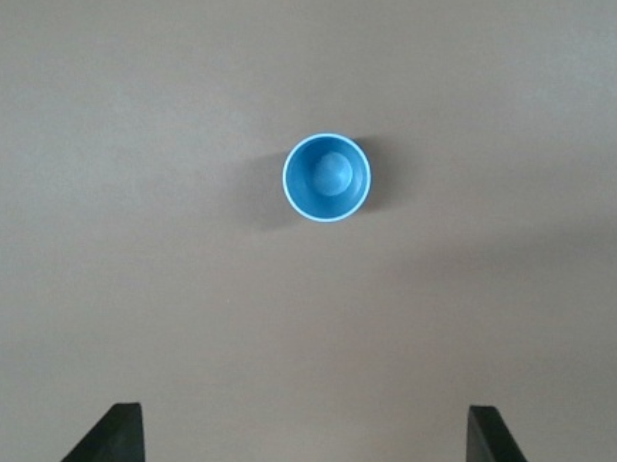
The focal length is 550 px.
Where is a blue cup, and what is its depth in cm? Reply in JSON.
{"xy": [327, 168], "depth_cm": 57.6}
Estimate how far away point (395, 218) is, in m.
0.59
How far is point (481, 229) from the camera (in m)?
0.60
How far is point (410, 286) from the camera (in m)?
0.60
